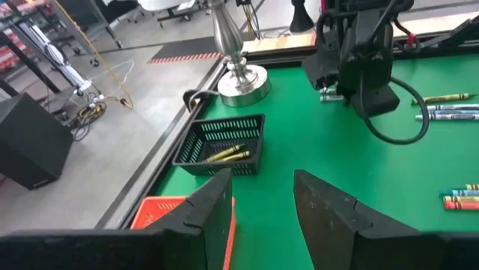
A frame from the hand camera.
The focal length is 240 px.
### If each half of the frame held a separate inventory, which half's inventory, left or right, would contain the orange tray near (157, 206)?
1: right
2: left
2: left

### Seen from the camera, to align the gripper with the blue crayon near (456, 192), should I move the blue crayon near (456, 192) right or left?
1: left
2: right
1: left

